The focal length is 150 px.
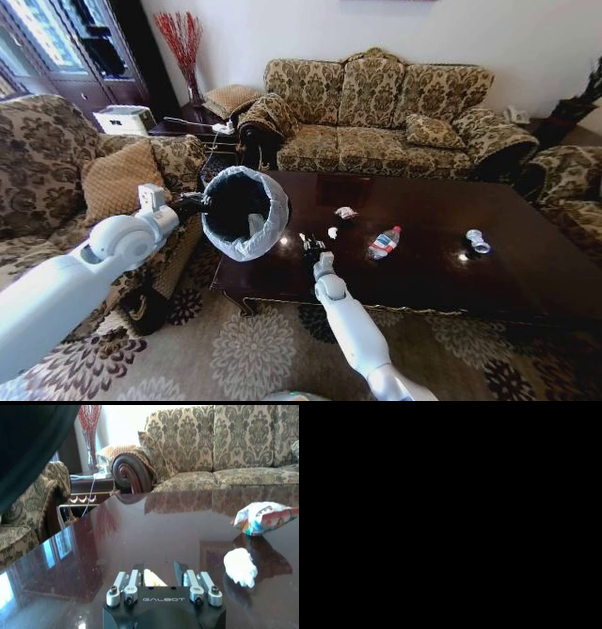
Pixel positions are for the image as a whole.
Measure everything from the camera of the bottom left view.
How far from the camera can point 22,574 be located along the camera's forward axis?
12.81 inches

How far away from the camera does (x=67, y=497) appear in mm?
1006

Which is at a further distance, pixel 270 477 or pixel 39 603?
pixel 270 477

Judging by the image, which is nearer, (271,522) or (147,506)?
(271,522)

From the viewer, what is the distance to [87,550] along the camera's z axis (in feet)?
1.24

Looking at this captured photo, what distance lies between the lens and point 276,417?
136.4 cm

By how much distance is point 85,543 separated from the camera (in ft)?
1.35

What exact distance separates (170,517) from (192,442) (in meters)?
1.28

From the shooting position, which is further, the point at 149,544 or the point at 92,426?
the point at 92,426

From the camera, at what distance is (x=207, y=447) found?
60.91 inches

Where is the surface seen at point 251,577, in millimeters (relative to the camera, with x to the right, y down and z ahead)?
(147, 64, 219)

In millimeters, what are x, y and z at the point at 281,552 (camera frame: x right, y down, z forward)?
(247, 46, 285)

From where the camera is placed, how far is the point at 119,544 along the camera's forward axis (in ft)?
1.26

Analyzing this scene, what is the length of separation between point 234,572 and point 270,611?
0.06 meters

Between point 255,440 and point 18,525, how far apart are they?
188.5cm

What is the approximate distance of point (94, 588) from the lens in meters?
0.27

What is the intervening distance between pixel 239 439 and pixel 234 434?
59 mm
